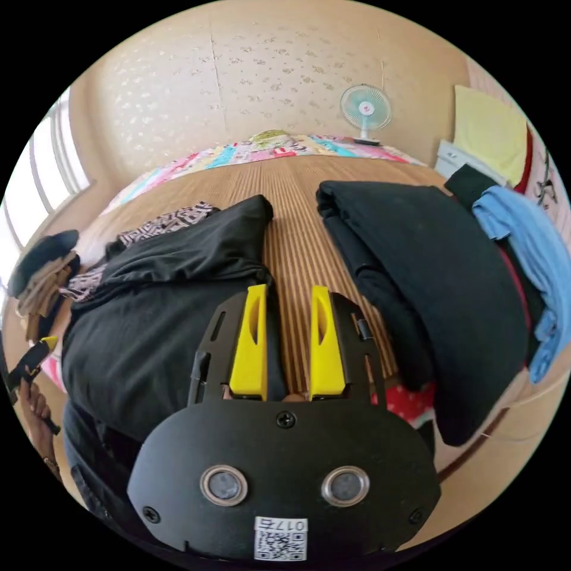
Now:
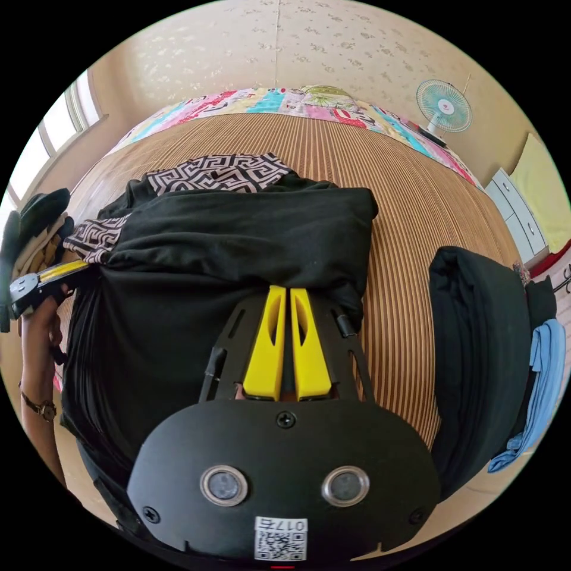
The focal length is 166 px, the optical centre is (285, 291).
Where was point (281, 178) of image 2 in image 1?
[207, 215]
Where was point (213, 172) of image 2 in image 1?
[162, 224]
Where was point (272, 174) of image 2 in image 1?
[201, 214]
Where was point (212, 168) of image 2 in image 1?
[162, 222]
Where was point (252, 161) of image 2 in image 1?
[189, 210]
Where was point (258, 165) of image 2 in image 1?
[192, 212]
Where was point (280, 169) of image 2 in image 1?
[207, 209]
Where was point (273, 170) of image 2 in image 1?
[202, 212]
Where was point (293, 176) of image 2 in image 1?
[212, 212]
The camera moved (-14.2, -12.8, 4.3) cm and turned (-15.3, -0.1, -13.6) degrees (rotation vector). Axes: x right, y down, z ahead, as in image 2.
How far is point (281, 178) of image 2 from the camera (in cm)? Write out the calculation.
Match in image 1: (207, 215)
Lens distortion: too large to triangulate
Depth ≈ 26.9 cm
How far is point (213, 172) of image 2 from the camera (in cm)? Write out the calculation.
Match in image 1: (162, 224)
Lens distortion: too large to triangulate
Depth ≈ 26.3 cm
